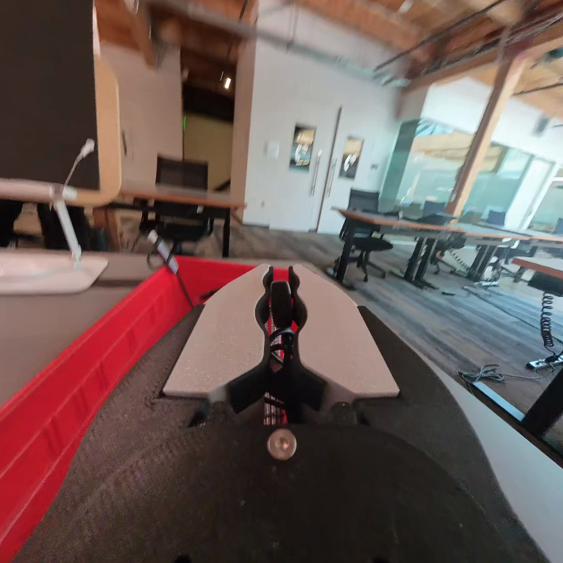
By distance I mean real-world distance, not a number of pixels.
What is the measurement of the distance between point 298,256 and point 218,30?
466.3cm

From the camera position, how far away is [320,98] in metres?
4.27

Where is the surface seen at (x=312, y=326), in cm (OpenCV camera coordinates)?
(1.1, 1.6, 8.5)

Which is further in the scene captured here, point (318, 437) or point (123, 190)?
point (123, 190)

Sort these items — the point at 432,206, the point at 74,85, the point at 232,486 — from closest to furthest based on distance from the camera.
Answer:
the point at 232,486 < the point at 74,85 < the point at 432,206

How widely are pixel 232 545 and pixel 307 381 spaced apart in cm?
3.8

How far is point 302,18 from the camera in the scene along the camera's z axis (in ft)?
12.01

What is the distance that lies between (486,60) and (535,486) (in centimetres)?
532.3

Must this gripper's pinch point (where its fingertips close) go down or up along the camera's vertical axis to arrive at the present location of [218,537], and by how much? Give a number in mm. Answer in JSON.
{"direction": "down", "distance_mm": 50}

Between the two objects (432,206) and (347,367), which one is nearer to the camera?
(347,367)

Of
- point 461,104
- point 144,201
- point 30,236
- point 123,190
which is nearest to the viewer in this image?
point 123,190

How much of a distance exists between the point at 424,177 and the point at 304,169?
8.014 feet

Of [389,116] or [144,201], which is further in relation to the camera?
[389,116]

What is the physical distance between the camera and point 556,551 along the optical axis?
0.18 metres

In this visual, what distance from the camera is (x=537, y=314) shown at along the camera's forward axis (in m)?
2.60

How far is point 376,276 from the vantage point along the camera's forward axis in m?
3.06

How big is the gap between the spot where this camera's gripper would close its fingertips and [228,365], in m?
0.08

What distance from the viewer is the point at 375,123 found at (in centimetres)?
476.8

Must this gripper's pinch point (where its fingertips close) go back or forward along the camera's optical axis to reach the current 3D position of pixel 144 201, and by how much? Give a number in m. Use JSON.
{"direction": "forward", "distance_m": 1.484}

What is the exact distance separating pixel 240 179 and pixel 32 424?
5.18 metres

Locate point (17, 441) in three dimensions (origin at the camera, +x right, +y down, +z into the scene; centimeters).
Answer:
(-13.3, 8.1, 11.9)

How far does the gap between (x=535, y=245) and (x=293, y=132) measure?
4078 mm

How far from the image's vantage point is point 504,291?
10.440 feet

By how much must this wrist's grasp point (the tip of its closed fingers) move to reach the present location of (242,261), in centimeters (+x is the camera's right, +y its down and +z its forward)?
(-11.3, -5.2, 54.8)

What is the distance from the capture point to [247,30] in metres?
3.43

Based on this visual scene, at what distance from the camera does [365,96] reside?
4484 mm

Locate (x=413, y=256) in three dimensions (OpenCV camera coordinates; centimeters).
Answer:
(163.7, -31.2, 294.0)
